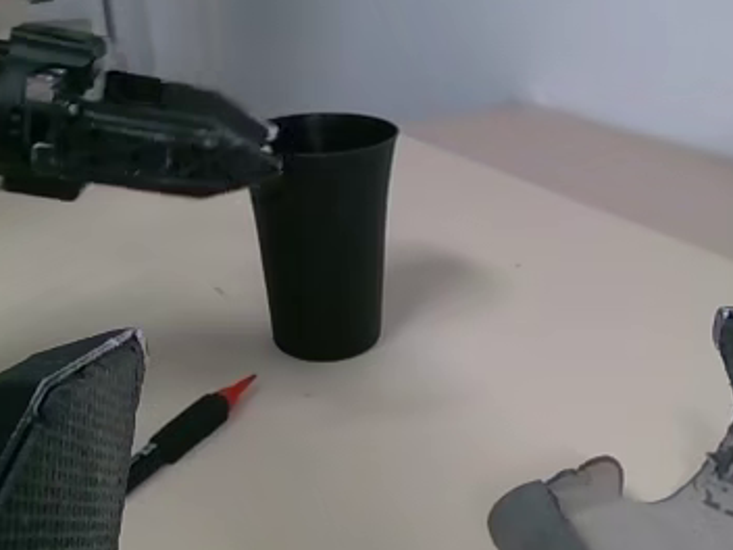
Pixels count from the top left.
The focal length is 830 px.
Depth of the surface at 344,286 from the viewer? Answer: About 16.3 in
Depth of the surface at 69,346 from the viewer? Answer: About 3.3 in
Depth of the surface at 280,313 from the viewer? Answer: About 16.7 in
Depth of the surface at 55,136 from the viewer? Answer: About 11.8 in
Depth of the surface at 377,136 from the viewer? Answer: About 16.9 in
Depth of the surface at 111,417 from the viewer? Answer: About 3.4 in
